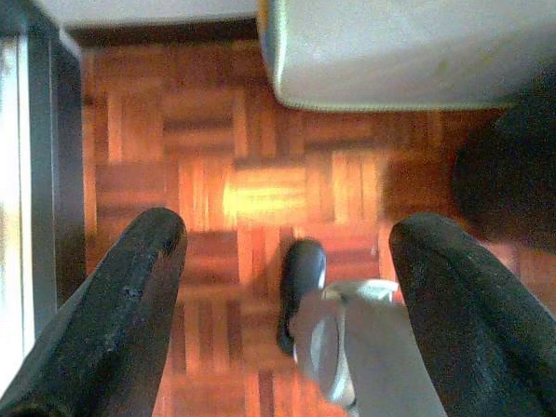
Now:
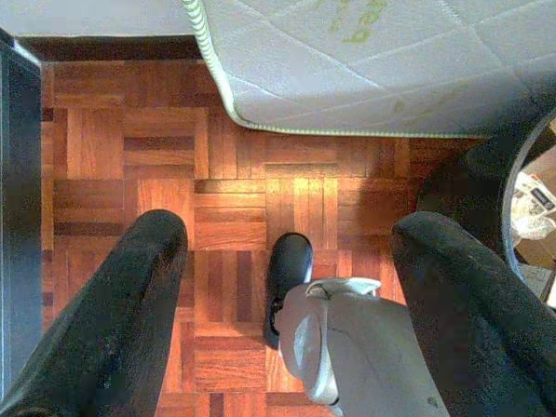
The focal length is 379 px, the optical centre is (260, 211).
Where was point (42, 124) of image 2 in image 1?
[83, 109]
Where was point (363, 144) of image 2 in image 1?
[397, 118]
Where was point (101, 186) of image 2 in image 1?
[143, 169]
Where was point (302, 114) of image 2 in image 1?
[344, 83]
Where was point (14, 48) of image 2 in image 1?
[59, 34]
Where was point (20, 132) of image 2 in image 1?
[66, 117]
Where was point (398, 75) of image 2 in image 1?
[452, 25]
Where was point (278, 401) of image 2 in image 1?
hidden
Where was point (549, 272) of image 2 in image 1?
out of view
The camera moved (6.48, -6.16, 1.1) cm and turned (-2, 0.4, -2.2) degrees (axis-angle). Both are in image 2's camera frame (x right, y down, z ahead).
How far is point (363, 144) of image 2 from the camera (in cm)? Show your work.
In image 1: (397, 118)
Lens distortion: small
Without the rotation = (397, 118) rotated by (2, -0.4, 2.2) degrees = (399, 109)
Disparity in x = 399 − 363 = 36 px
Pixels from centre = 399 − 260 = 139 px
Depth = (focal length × move right − pixels from centre × move ahead) ÷ disparity = (379 × 6.48 − 139 × 1.1) ÷ 36 = (2455.92 − 152.9) ÷ 36 = 2303.02 ÷ 36 = 64.0 cm
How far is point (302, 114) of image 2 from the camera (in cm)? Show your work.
In image 1: (344, 83)
Lens distortion: small
Without the rotation = (344, 83) rotated by (2, -0.4, 2.2) degrees = (347, 72)
Disparity in x = 347 − 302 = 45 px
Pixels from centre = 347 − 260 = 87 px
Depth = (focal length × move right − pixels from centre × move ahead) ÷ disparity = (379 × 6.48 − 87 × 1.1) ÷ 45 = (2455.92 − 95.7) ÷ 45 = 2360.22 ÷ 45 = 52.4 cm
